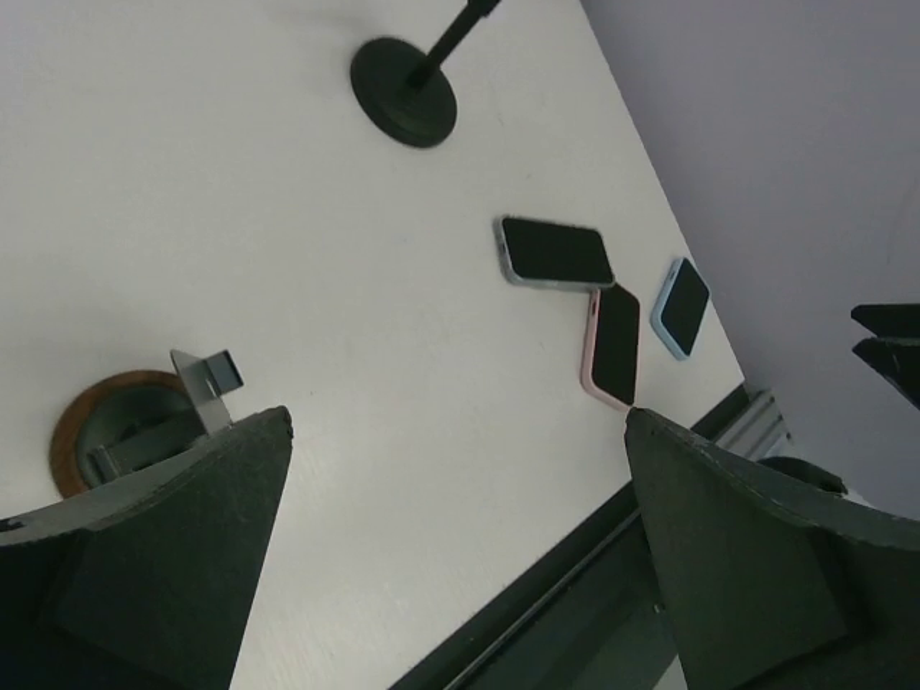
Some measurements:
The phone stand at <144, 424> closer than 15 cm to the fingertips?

no

